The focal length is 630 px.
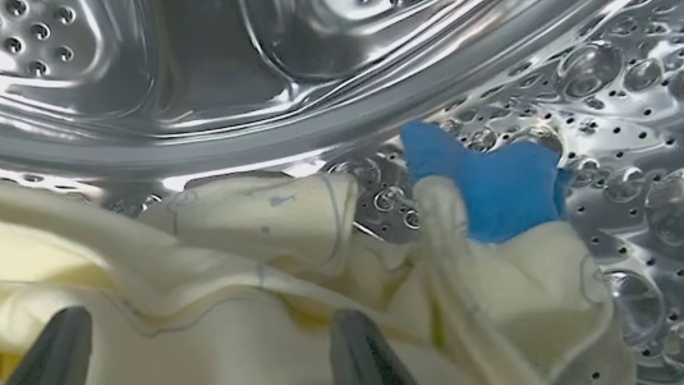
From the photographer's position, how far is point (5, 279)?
5.06 inches

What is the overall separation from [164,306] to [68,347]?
0.138ft

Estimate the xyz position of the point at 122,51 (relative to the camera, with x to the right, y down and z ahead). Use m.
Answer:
(-0.103, -0.067, 0.290)

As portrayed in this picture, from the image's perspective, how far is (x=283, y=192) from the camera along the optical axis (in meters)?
0.218

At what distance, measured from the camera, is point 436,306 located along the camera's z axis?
6.48 inches

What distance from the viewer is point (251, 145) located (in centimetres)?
32.0

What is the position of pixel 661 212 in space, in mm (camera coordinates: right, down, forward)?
(102, 8, 227)

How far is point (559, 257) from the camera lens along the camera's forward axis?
21.6cm

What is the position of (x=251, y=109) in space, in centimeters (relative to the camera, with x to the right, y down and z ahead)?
(-4.5, -4.1, 31.5)

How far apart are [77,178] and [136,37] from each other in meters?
0.075

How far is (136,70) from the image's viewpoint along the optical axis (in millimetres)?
295

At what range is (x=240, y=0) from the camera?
29.2 centimetres

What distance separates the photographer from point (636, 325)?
212 mm

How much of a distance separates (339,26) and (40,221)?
0.197 meters

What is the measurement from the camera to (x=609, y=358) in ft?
0.682

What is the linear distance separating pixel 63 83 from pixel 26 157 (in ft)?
0.136
